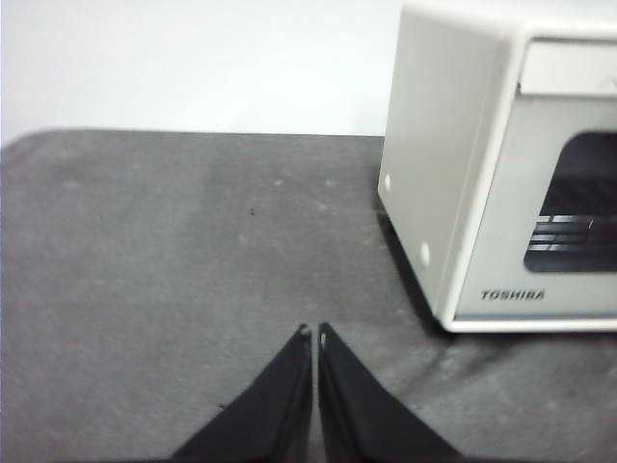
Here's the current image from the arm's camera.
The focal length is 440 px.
Q1. does the oven seen at <501, 164> sit further than 100 mm away from the lens
Reply YES or NO.
A1. YES

Q2. How much is the distance from pixel <239, 422> to the oven seen at <501, 164> (mm)?
A2. roughly 200 mm

Q3. Is pixel <150, 274> less than 200 mm from the camera? Reply YES or NO.
A3. NO

Q4. how far away is pixel <343, 394> from the camera in this shot
I need it in mm.
A4. roughly 82 mm

Q5. Which is nearest the camera out of pixel <214, 238> and pixel <139, 141>?
A5. pixel <214, 238>

Q6. what is the distance from camera to pixel <540, 192> minus the distance to pixel <239, 422>
I need it in mm.
A6. roughly 166 mm

Q7. Range to pixel <321, 56> (mm)?
A7. roughly 659 mm

